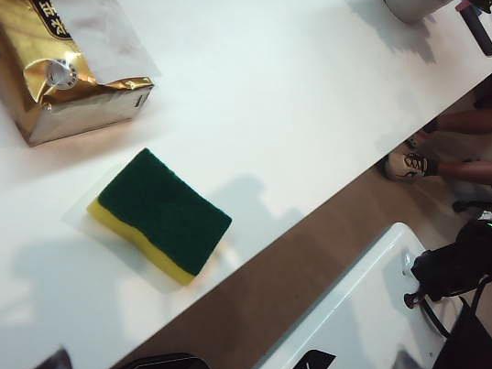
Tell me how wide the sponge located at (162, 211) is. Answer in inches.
2.7 inches
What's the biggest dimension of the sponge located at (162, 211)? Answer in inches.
3.9 inches
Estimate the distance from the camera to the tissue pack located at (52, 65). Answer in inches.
12.0 inches
